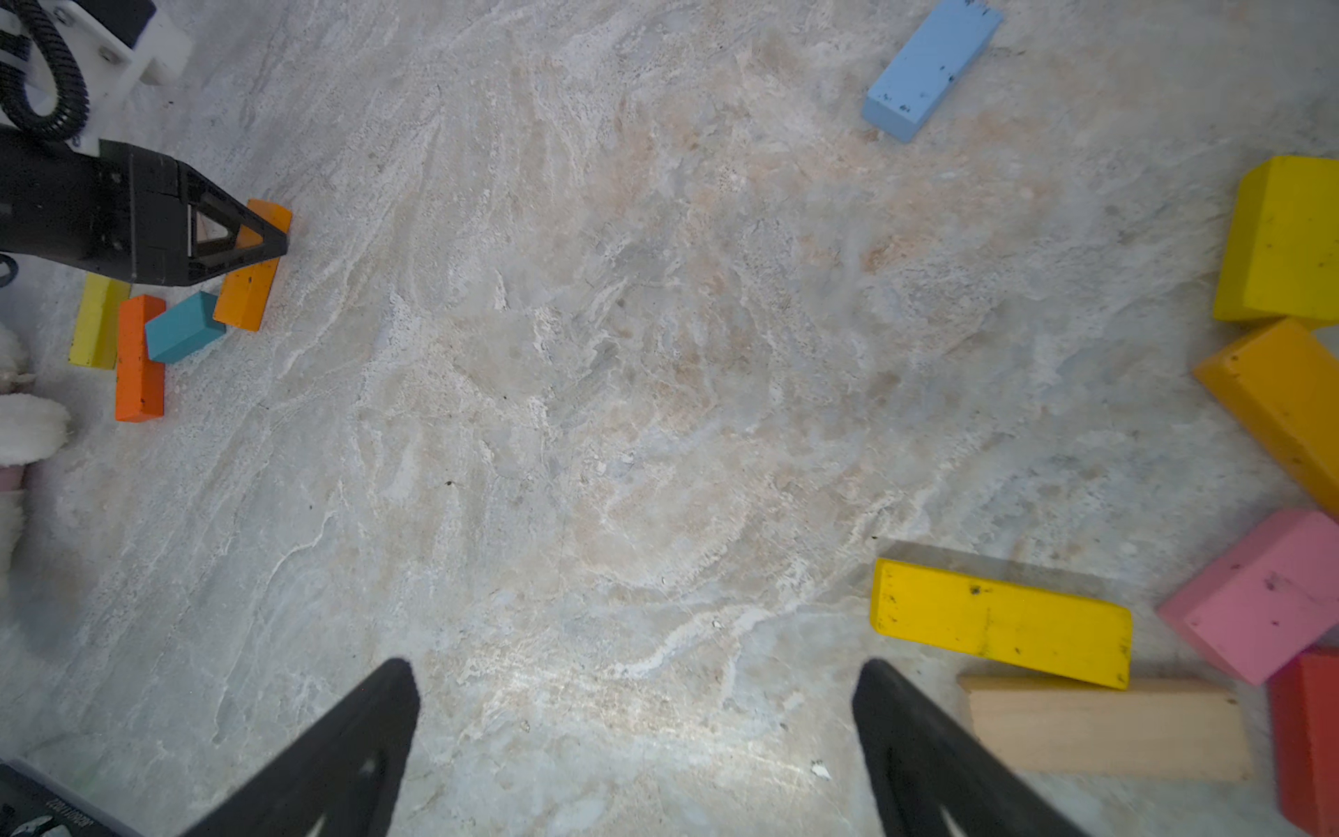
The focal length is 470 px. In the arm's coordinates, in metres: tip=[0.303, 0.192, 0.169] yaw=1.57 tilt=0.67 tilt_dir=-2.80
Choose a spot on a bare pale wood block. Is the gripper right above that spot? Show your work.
Bare pale wood block: at (1100, 727)
Where the gripper would land: (720, 574)
Offset right in the picture ≈ 0.153 m
Offset up in the picture ≈ -0.048 m
Picture right, in the arm's axes = (cos(yaw), sin(yaw)) = (cos(1.57), sin(1.57)) = (0.001, 1.000)
Picture up, in the arm's axes = (-sin(yaw), cos(yaw)) = (-1.000, 0.001)
Move = offset right × picture right + offset up × picture up = 0.153 × (0.001, 1.000) + (-0.048) × (-1.000, 0.001) = (0.048, 0.153) m
Goal = tip + move = (0.303, 0.192) + (0.048, 0.153) = (0.351, 0.345) m
Length of the move = √(0.048² + 0.153²) = 0.160 m
Lined up (within 0.02 m)? 0.160 ≥ 0.02, so no
